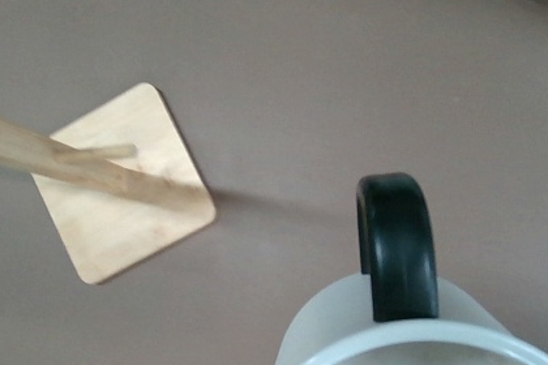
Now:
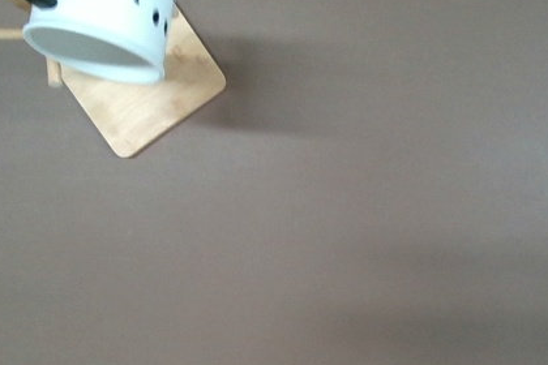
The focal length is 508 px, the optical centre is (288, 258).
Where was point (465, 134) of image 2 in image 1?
[497, 315]
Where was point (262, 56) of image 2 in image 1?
[262, 191]
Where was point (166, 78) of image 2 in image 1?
[150, 202]
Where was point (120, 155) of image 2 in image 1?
[85, 281]
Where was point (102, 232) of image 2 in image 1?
[52, 363]
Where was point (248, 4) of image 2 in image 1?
[254, 131]
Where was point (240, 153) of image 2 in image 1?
[221, 297]
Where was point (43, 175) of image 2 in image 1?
[1, 288]
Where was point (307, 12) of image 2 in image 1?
[320, 147]
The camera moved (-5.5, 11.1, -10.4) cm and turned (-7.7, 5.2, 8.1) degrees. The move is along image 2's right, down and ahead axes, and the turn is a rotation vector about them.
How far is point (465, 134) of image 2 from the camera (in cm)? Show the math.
Same point in image 1: (497, 315)
Lens distortion: small
With the camera's turn undone = (497, 315) rotated by (7.7, -5.2, -8.1) degrees = (446, 220)
Shift in y = 220 - 134 = 86 px
Pixels from centre = 220 - 258 = -38 px
Depth = (focal length × move down - pixels from centre × move ahead) / shift = (508 × 11.1 - (-38) × (-10.4)) / 86 = (5638.8 - 395.2) / 86 = 5243.6 / 86 = 61.0 cm
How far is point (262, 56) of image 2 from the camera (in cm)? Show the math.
Same point in image 1: (262, 191)
Lens distortion: small
With the camera's turn undone = (262, 191) rotated by (7.7, -5.2, -8.1) degrees = (200, 127)
Shift in y = 127 - 56 = 71 px
Pixels from centre = 127 - 258 = -131 px
Depth = (focal length × move down - pixels from centre × move ahead) / shift = (508 × 11.1 - (-131) × (-10.4)) / 71 = (5638.8 - 1362.4) / 71 = 4276.4 / 71 = 60.2 cm
